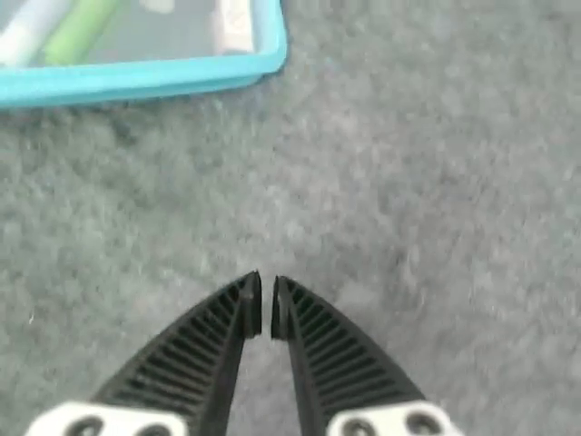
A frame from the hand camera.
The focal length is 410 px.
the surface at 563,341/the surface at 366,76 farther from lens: surface at 563,341
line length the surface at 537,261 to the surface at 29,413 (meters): 0.303
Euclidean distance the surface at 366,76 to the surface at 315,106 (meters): 0.038
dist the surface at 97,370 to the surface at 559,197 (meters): 0.300
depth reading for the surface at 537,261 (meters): 0.275
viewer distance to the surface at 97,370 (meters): 0.196
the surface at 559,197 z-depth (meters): 0.282
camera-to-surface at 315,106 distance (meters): 0.232
